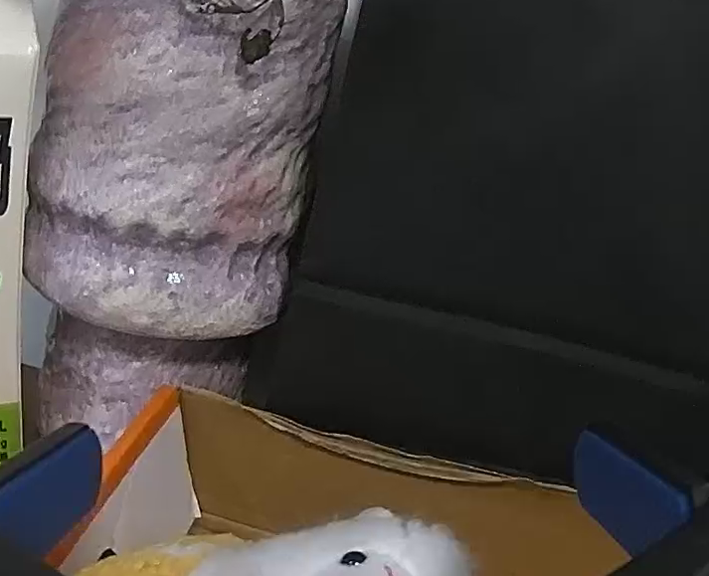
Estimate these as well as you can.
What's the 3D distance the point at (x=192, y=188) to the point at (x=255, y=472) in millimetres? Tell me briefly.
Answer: Close to 125 mm.
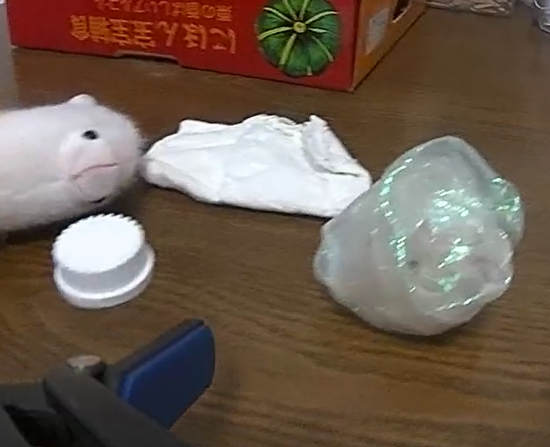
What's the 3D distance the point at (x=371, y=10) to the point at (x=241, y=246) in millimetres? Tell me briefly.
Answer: Close to 202 mm.
